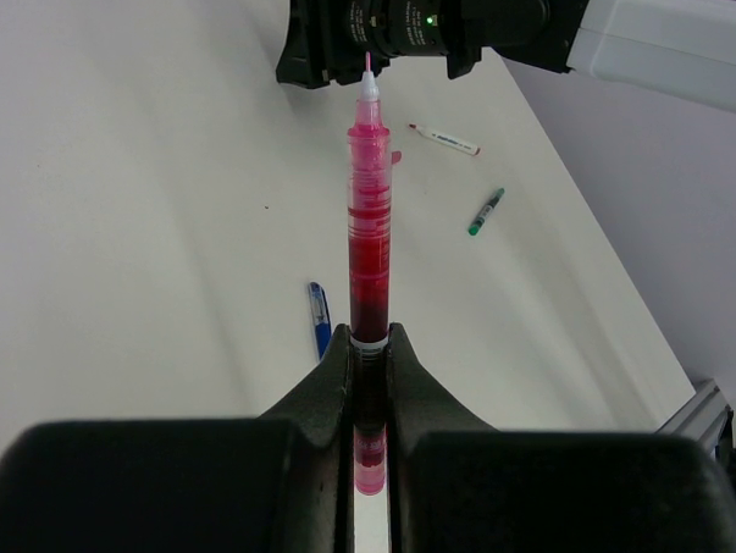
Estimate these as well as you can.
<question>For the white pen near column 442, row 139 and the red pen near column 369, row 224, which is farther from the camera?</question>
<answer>The white pen.</answer>
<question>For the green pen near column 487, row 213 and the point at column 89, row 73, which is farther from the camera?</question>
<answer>The green pen near column 487, row 213.</answer>
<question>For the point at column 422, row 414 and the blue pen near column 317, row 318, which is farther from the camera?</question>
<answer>The blue pen near column 317, row 318.</answer>
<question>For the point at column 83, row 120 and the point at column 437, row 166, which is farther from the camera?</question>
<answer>The point at column 437, row 166.</answer>
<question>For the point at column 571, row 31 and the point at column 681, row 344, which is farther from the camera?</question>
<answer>The point at column 681, row 344.</answer>
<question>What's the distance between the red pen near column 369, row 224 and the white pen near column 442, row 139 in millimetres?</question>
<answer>526 mm.</answer>
